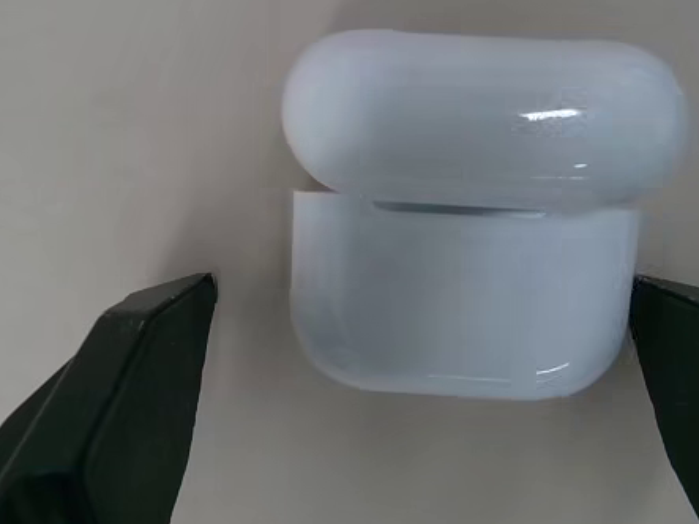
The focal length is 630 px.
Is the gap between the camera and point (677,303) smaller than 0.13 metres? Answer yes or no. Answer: Yes.
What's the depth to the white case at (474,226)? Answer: Approximately 0.080 metres.
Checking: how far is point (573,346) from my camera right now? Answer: Approximately 0.086 metres.
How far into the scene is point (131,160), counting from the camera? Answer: Approximately 0.100 metres.
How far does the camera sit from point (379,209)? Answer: Approximately 0.081 metres.
